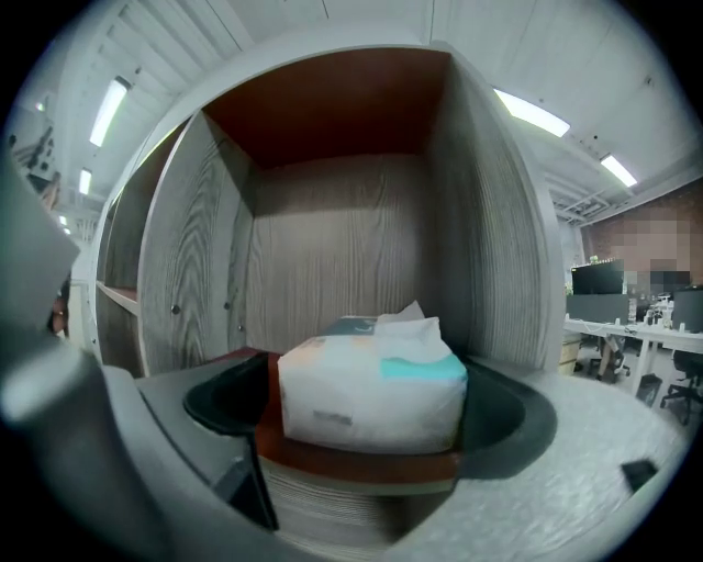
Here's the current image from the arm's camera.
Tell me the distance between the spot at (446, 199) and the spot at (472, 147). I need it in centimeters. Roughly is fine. Just about 6 centimeters.
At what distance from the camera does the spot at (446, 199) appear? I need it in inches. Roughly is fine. Approximately 6 inches.
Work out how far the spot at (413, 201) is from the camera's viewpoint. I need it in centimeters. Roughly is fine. 19 centimeters from the camera.
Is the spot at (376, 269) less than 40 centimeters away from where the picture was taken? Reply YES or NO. YES.
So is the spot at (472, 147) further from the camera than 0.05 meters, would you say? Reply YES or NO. YES.
